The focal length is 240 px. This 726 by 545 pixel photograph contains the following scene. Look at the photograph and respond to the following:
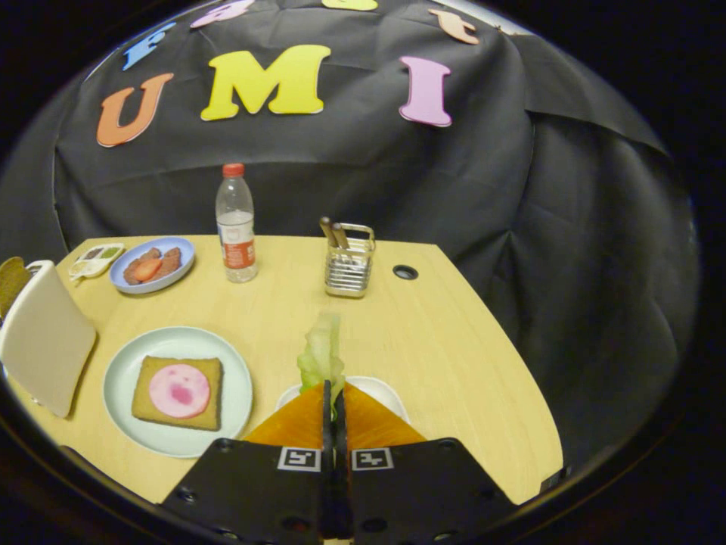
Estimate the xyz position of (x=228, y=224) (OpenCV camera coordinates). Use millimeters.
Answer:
(-214, -91, 344)

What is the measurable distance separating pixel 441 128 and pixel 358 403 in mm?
819

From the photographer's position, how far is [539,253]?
0.66 metres

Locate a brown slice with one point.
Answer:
(8,280)

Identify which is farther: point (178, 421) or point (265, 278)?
point (265, 278)

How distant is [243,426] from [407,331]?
28.5 cm

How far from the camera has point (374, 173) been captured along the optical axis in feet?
2.25

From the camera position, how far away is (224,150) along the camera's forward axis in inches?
21.05

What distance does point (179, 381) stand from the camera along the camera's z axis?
0.607 ft

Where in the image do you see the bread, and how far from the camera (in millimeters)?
(178,392), 172 millimeters

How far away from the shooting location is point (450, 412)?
9.51 inches

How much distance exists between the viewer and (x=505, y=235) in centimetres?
81.8

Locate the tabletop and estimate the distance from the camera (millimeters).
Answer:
(455,332), 387 millimeters

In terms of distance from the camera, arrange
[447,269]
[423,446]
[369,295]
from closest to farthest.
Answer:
[423,446]
[369,295]
[447,269]

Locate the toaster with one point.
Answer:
(44,344)

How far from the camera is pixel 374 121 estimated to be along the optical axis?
576 millimetres

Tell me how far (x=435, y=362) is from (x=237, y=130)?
31.28 inches

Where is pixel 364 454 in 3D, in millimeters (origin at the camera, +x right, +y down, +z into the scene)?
(2, 71, 60)

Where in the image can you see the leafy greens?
[321,353]

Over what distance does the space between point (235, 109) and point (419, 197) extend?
67.0 centimetres

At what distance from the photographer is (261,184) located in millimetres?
623

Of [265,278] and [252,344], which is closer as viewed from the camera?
[252,344]

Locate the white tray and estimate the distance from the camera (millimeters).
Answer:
[384, 389], 256 millimeters
